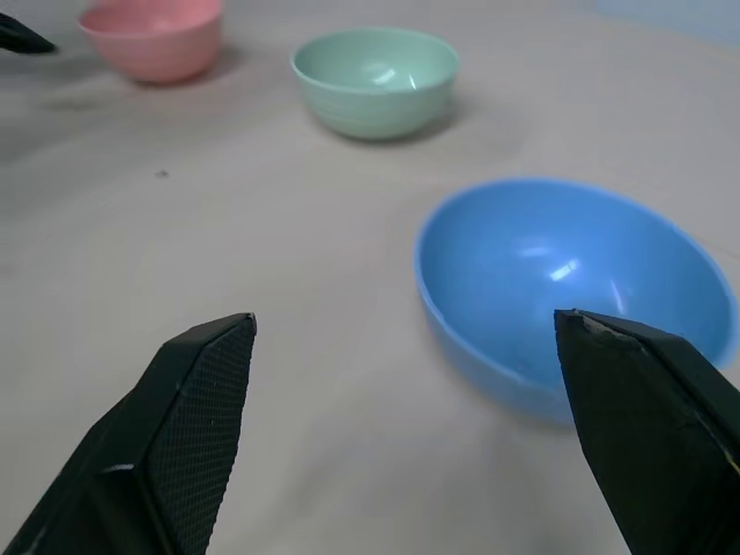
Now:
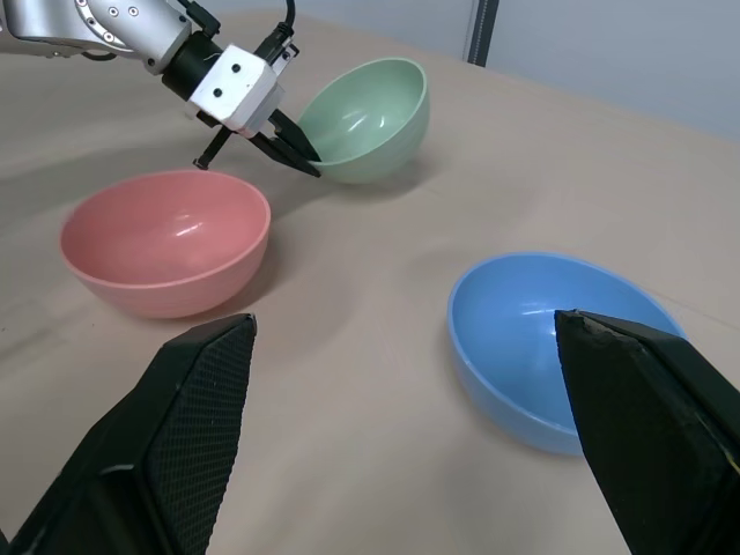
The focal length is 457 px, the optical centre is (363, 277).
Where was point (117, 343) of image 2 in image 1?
[69, 272]
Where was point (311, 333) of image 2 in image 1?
[278, 270]
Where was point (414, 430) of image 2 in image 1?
[376, 381]
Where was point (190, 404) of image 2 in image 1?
on the gripper
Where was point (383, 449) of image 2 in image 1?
[335, 399]
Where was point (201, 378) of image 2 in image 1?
on the gripper
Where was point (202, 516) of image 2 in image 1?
on the gripper
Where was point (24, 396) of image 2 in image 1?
out of view
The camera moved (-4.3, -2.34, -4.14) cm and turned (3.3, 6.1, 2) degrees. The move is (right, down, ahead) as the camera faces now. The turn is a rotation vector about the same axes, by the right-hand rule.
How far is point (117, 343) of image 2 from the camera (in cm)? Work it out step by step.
Same point in image 1: (69, 272)
Lens distortion: small
Corrected for the turn = (69, 272) rotated by (-3.3, -6.1, -2) degrees = (-5, 311)
Shift in x = -5 − 117 = -122 px
Pixels from centre = -5 − 363 = -368 px
Depth = (focal length × move right − pixels from centre × move ahead) / shift = (457 × (-4.3) − (-368) × (-4.14)) / (-122) = (-1965.1 − 1523.52) / (-122) = -3488.62 / (-122) = 28.6 cm
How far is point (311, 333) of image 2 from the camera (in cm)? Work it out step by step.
Same point in image 1: (278, 270)
Lens distortion: small
Corrected for the turn = (278, 270) rotated by (-3.3, -6.1, -2) degrees = (227, 300)
Shift in x = 227 − 311 = -84 px
Pixels from centre = 227 − 363 = -136 px
Depth = (focal length × move right − pixels from centre × move ahead) / shift = (457 × (-4.3) − (-136) × (-4.14)) / (-84) = (-1965.1 − 563.04) / (-84) = -2528.14 / (-84) = 30.1 cm
